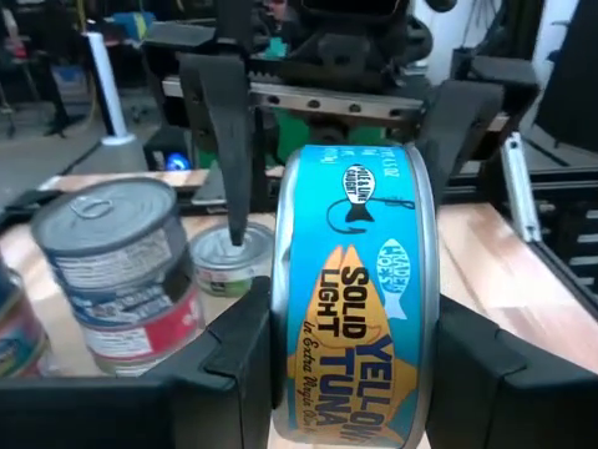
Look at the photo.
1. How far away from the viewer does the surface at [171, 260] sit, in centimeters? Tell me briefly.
The surface at [171, 260] is at a depth of 24.4 centimeters.
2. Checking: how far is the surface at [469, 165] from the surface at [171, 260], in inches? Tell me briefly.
The estimated distance from the surface at [171, 260] to the surface at [469, 165] is 22.6 inches.
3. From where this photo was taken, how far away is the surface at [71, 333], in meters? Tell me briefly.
The camera is separated from the surface at [71, 333] by 0.335 meters.
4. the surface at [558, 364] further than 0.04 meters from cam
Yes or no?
Yes.
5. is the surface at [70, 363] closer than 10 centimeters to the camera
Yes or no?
No.
